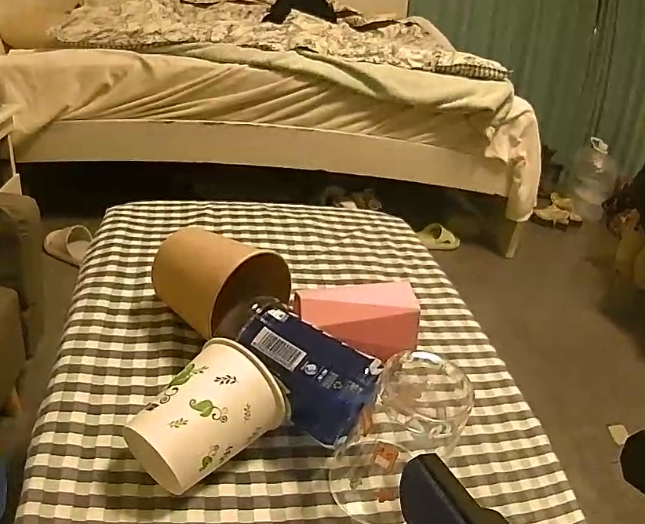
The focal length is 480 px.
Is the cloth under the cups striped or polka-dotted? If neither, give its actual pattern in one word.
Checked
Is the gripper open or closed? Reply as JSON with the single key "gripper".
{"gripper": "open"}
Tell me which of the bed @ x=258, y=96 and the spot at x=50, y=292 sits nearer to the lens.
The nearer to the camera, of the bed @ x=258, y=96 and the spot at x=50, y=292, is the spot at x=50, y=292.
Roughly how far is the spot @ x=313, y=379 from the bed @ x=258, y=96 in the actual scene, in cm?
distance from the spot @ x=313, y=379 to the bed @ x=258, y=96 is roughly 126.7 cm
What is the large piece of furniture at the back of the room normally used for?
sleeping on
At what distance from the camera does the pink faceted cup @ x=364, y=316 appear, in cm?
Relative to the camera, the pink faceted cup @ x=364, y=316 sits at a depth of 36.9 cm.
